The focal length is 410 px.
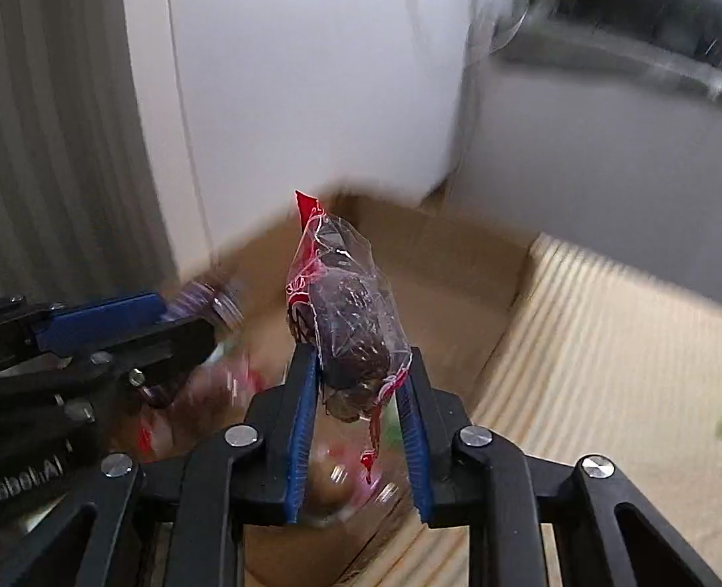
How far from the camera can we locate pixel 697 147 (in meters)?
0.49

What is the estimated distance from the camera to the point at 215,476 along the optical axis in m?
0.06

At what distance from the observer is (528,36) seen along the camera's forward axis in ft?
1.86

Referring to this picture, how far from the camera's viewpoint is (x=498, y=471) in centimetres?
6.8

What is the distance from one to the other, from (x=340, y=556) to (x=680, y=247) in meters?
0.78

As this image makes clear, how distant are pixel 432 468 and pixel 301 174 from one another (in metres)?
0.38

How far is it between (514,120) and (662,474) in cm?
66.1

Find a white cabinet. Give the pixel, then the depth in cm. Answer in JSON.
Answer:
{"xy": [297, 52], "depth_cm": 32.5}

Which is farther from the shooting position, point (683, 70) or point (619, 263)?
point (619, 263)

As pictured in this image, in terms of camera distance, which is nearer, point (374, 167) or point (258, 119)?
point (258, 119)

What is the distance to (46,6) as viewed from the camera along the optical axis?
199 mm

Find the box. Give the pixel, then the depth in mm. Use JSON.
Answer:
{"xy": [442, 258], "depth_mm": 295}

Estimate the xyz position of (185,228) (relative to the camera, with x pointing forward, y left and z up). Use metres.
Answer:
(0.295, 0.136, 0.048)

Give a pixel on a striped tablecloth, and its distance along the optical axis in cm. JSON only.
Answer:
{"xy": [615, 337], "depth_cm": 26.4}

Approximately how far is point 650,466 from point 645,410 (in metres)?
0.04

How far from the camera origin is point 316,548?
6.27 inches

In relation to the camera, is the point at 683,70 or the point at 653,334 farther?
the point at 683,70

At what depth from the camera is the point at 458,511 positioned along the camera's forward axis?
0.07 meters

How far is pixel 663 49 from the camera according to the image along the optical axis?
0.81 m

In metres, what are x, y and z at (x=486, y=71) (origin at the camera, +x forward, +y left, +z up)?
(0.646, -0.234, 0.399)
